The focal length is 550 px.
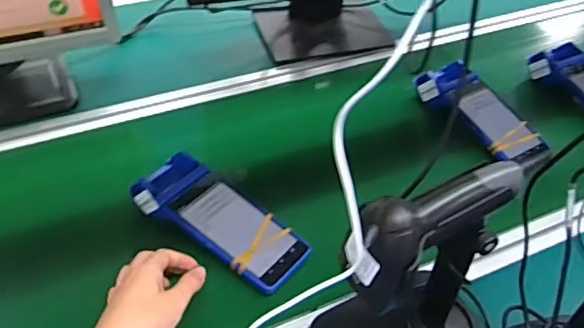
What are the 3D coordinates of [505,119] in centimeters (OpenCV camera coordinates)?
(31.5, -6.4, 80.5)

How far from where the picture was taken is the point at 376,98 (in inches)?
36.95

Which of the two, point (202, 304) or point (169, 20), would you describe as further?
point (169, 20)

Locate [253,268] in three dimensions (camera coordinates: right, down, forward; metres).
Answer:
(-0.042, 0.117, 0.615)

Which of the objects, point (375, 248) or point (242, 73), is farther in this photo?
point (242, 73)

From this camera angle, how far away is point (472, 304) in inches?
22.86

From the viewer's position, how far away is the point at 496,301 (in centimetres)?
62.6

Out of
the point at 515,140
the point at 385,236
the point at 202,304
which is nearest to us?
the point at 385,236

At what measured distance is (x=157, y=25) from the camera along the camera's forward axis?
1.016m

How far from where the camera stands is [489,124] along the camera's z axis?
0.799 metres

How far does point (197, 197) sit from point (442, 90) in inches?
16.09

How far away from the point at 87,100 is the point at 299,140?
1.183 ft

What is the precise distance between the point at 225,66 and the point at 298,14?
17.5 centimetres

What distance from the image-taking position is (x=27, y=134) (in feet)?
2.858

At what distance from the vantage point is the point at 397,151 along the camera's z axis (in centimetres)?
91.5

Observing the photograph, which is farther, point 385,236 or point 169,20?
point 169,20

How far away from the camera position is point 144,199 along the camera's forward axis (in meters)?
0.667

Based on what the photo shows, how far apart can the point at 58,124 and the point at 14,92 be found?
73 millimetres

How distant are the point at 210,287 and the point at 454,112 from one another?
0.449 metres

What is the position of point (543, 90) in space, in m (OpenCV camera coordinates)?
(0.436, -0.126, 0.944)

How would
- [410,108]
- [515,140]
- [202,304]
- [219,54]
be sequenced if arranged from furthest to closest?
[219,54] → [410,108] → [515,140] → [202,304]

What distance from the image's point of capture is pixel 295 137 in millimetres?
1022

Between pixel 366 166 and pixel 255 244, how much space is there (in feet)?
1.235
